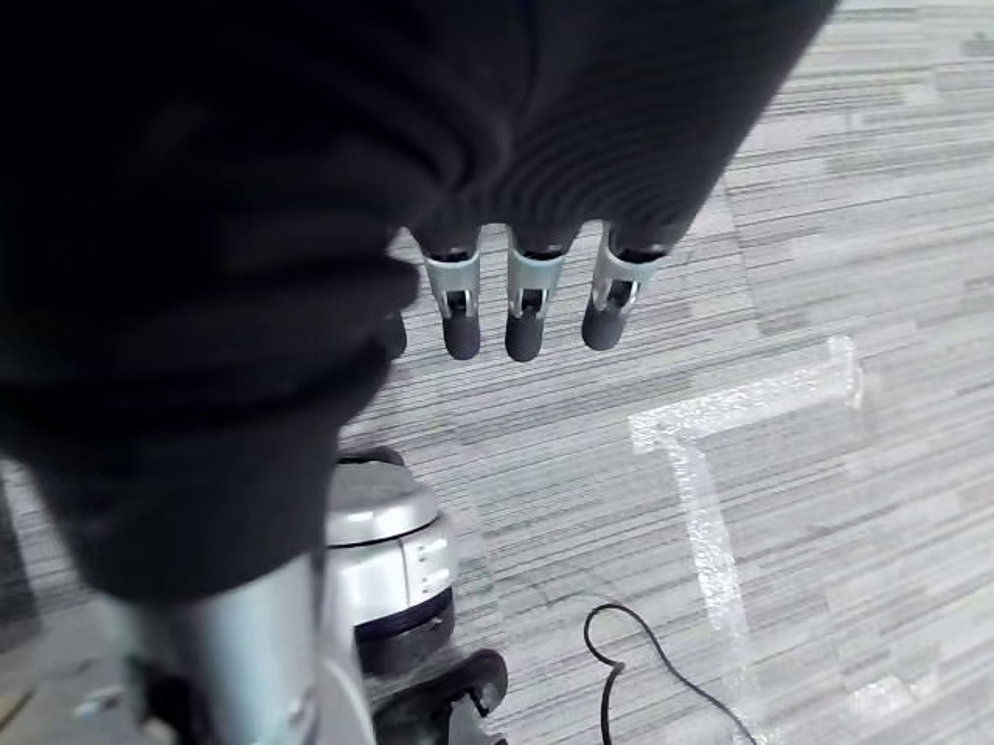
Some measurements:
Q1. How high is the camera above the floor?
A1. The camera is at 60.2 centimeters.

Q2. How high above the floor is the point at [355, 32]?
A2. It's 55.8 centimeters up.

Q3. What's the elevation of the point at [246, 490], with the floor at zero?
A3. Its height is 51.6 centimeters.

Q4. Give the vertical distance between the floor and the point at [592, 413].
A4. Its height is 0.0 centimeters.

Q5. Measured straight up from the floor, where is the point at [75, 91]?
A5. It's 55.7 centimeters up.

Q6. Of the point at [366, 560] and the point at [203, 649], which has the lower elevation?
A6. It's the point at [366, 560].

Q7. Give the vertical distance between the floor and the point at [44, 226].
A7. It's 55.0 centimeters up.

